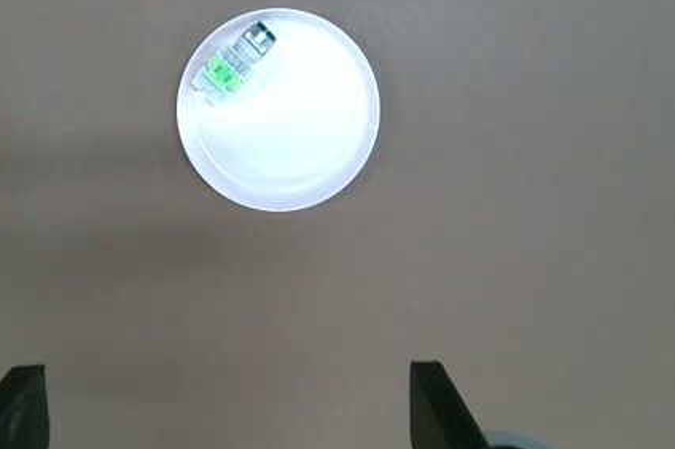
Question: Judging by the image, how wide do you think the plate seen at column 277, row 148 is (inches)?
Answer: 7.3 in

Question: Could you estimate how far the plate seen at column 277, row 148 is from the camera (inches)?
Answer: 22.8 in

